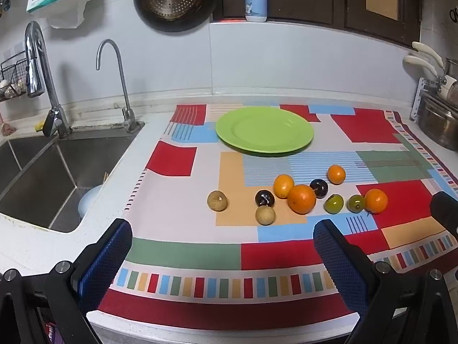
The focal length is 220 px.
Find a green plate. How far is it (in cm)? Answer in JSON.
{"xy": [270, 130], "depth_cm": 49.1}
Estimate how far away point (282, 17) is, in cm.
52.7
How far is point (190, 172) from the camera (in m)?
0.382
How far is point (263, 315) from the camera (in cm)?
17.9
